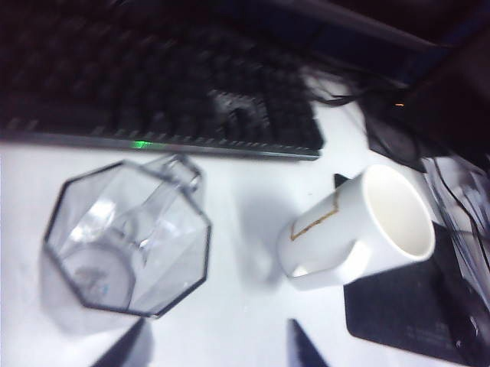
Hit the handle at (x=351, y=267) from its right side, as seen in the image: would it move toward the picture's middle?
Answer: yes
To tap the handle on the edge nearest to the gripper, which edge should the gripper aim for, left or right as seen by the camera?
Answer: left
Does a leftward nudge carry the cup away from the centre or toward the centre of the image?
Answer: toward the centre
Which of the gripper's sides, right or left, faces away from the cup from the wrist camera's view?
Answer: left
